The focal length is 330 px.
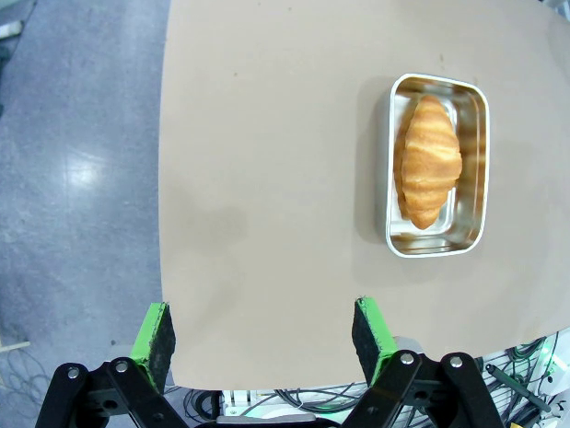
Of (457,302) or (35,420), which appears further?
(35,420)

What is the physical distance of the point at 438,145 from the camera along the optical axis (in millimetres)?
316

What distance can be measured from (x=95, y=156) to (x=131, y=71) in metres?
0.342

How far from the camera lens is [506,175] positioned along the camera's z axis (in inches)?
15.41

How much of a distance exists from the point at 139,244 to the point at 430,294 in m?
1.072

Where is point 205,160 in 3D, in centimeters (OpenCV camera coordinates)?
(-8.2, -5.5, 33.7)

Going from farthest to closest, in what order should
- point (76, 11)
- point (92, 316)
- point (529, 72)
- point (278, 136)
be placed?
point (92, 316), point (76, 11), point (529, 72), point (278, 136)

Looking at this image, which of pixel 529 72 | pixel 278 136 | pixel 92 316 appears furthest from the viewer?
pixel 92 316

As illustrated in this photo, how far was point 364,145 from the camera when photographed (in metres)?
0.357

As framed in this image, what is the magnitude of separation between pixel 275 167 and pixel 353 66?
0.462 ft

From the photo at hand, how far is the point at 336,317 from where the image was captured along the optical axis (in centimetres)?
39.3

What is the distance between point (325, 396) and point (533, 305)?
1.319 ft

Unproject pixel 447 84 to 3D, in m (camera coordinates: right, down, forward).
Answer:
(0.177, -0.142, 0.317)

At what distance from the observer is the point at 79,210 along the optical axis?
1120 millimetres

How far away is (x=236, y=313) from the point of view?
0.374 m

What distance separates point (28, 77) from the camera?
0.982 metres

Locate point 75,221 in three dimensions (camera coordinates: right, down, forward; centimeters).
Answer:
(-81.0, 2.6, 112.5)

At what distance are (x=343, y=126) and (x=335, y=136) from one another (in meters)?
0.015

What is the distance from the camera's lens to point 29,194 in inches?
42.26

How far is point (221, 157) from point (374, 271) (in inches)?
8.67

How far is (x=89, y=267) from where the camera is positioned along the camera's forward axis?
3.828ft

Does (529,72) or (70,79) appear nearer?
(529,72)

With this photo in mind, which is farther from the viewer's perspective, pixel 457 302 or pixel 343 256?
pixel 457 302
